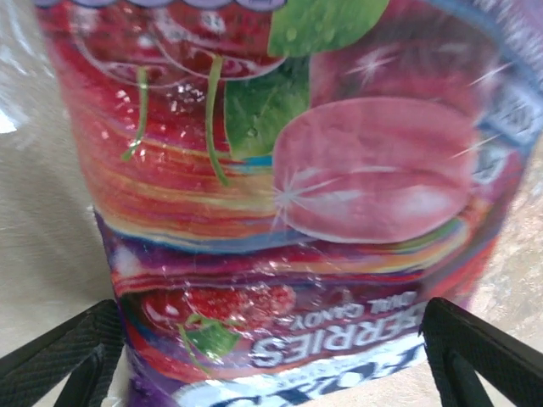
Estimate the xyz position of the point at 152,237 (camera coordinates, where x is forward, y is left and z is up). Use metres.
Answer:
(0.073, 0.026, -0.008)

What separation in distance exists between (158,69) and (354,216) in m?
0.053

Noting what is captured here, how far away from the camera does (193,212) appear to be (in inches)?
2.79

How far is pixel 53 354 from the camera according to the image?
6.6cm

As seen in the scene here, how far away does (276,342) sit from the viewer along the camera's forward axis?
86 millimetres

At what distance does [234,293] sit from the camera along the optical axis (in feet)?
0.257

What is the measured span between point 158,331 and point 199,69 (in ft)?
0.204

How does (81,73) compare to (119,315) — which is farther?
(119,315)

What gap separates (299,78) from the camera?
0.067m

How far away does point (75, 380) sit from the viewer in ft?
0.256

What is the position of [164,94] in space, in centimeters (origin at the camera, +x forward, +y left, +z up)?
(6.3, 2.0, 2.1)

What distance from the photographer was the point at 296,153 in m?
0.070

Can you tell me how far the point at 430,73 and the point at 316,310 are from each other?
62 mm

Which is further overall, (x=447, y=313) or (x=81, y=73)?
(x=447, y=313)

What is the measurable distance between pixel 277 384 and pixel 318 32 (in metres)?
0.093

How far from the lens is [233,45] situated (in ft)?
0.203

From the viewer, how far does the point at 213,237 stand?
73 millimetres

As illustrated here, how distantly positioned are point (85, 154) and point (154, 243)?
0.082 ft

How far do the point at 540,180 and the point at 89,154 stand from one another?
0.569ft

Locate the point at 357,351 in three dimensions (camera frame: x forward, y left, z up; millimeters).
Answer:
(97, -26, -44)
